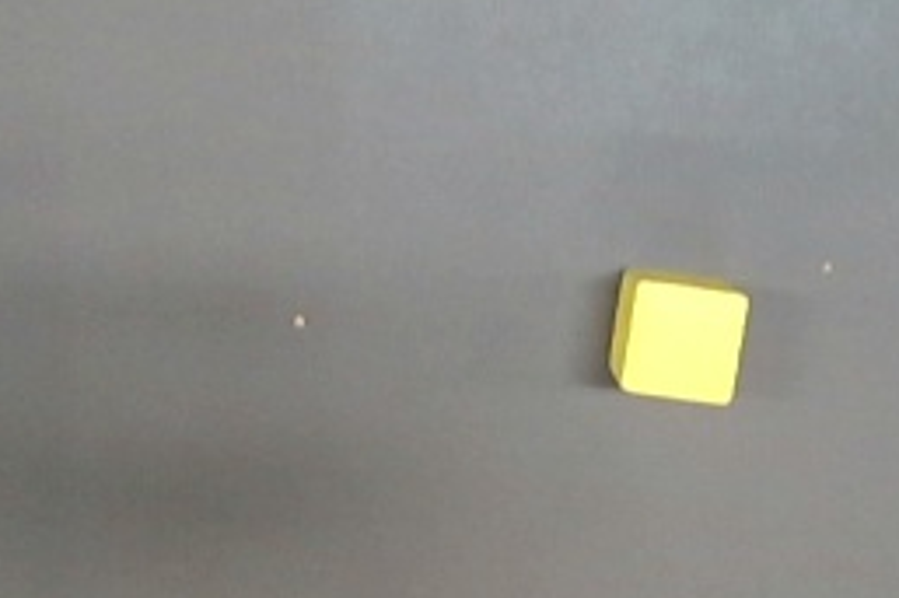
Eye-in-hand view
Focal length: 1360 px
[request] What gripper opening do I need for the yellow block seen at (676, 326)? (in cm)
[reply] 5.3 centimetres.
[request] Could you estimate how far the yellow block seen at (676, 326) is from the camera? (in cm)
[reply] 59.1 centimetres.
